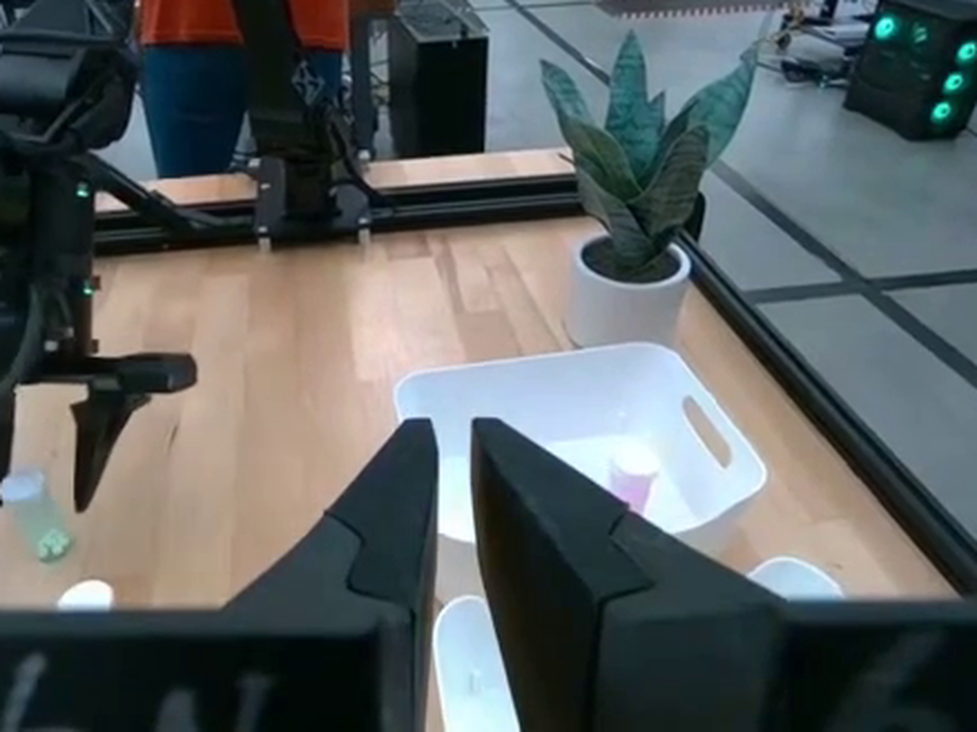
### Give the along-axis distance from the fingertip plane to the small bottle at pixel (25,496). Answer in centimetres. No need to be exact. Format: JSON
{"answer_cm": 27}

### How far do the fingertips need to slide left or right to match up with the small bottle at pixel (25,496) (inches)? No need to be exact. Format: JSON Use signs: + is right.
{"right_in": -9}

